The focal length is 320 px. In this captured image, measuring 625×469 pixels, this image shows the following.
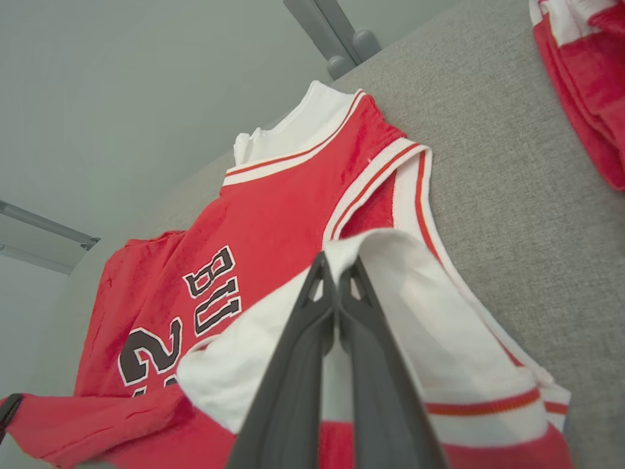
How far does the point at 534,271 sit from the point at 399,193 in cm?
7.8

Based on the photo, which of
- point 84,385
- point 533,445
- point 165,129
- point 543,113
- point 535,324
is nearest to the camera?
point 533,445

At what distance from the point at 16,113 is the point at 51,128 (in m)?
0.063

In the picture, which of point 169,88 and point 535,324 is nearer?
point 535,324

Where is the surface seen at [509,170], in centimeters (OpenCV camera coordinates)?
(9.6, -3.1, 14.9)

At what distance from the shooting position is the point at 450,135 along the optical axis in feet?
0.590

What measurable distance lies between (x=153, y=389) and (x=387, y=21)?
0.612 meters

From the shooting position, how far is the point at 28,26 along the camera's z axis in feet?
1.663

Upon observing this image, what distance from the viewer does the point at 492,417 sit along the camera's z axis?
9.9 cm

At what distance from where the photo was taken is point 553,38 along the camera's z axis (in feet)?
0.510

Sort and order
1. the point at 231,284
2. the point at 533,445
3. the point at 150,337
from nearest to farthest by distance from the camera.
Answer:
the point at 533,445, the point at 231,284, the point at 150,337

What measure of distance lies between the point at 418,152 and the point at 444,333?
0.110 m

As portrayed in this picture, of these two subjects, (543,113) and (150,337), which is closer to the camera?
(543,113)

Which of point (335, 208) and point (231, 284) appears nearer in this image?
point (335, 208)

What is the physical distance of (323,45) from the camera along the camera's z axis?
0.551 metres

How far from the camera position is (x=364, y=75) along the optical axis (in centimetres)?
27.8

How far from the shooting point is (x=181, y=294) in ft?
0.868

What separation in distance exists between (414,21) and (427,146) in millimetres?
476

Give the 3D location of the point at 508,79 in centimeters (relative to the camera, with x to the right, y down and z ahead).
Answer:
(11.1, -8.8, 17.3)

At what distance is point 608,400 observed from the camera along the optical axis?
0.323 ft

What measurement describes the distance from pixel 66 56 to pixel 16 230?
612 millimetres

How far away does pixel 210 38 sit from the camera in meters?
0.536

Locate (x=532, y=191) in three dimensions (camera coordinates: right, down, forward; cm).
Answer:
(10.0, -1.9, 13.9)
